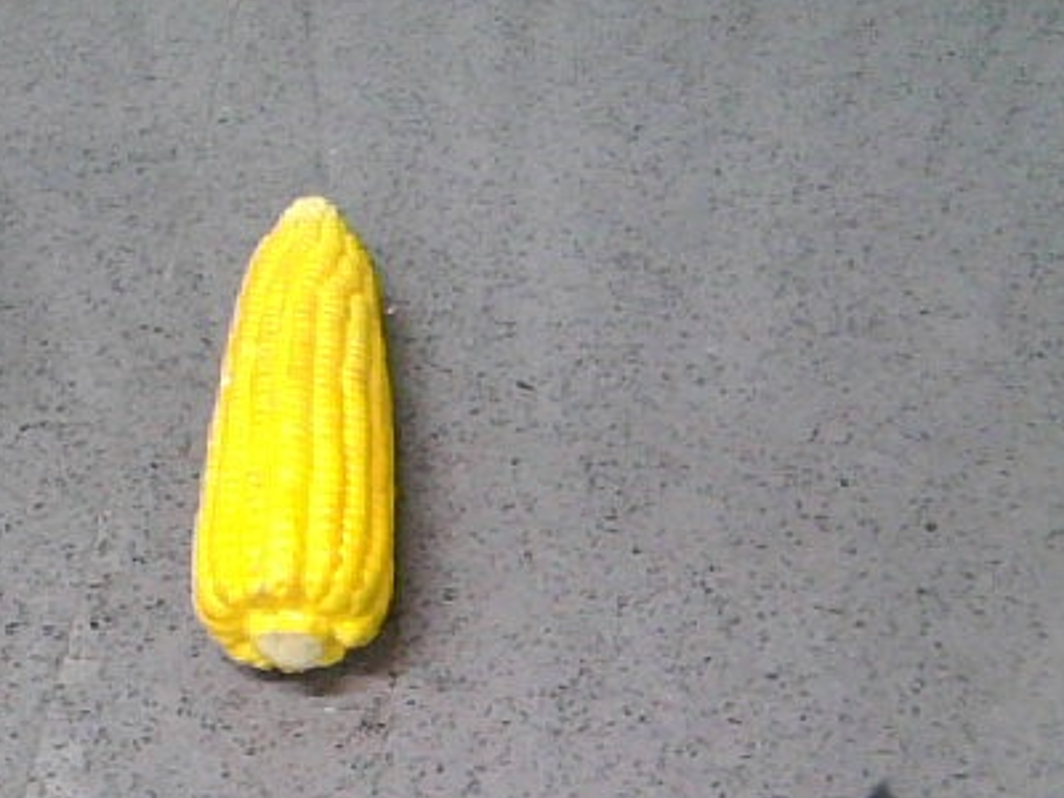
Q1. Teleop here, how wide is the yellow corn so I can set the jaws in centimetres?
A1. 5

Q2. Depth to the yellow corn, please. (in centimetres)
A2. 32

